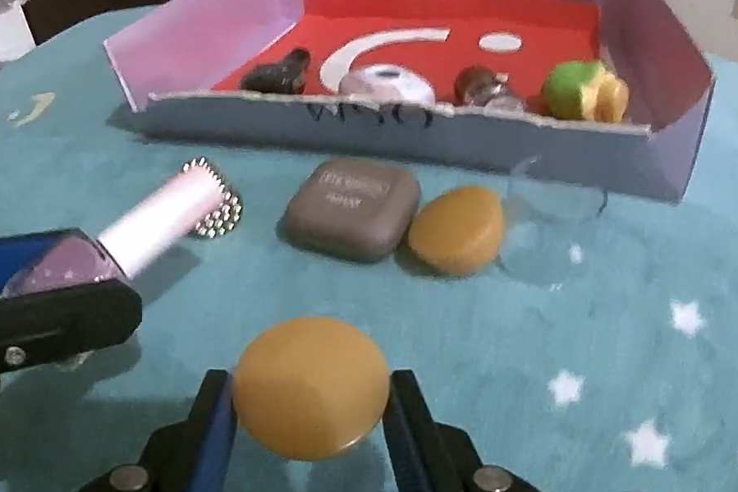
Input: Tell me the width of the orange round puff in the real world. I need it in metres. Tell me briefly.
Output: About 0.037 metres.
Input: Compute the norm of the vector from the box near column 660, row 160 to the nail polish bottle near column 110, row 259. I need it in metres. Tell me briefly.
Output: About 0.219 metres, straight-line.
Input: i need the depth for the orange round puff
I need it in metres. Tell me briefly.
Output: Estimated at 0.112 metres.
